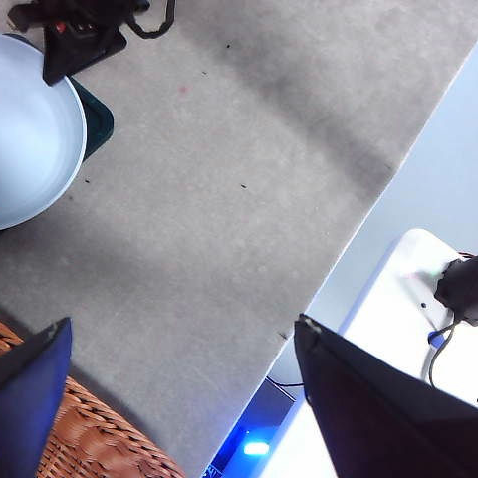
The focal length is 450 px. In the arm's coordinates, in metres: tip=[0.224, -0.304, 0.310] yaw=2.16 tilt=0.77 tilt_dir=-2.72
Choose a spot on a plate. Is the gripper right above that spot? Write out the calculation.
Plate: pixel (30, 124)
Where the gripper would land: (132, 406)
Gap right in the picture ≈ -0.116 m
Gap up in the picture ≈ 0.270 m
Picture right, in the arm's axes = (cos(yaw), sin(yaw)) = (cos(2.16), sin(2.16)) = (-0.556, 0.831)
Picture up, in the arm's axes = (-sin(yaw), cos(yaw)) = (-0.831, -0.556)
Move = gap right · picture right + gap up · picture up = -0.116 · (-0.556, 0.831) + 0.270 · (-0.831, -0.556) = (-0.160, -0.247) m
Goal = tip + move = (0.224, -0.304) + (-0.160, -0.247) = (0.064, -0.551) m
Distance to move = √((-0.160)² + (-0.247)²) = 0.294 m
Lined up (within 0.02 m)? 0.294 ≥ 0.02, so no
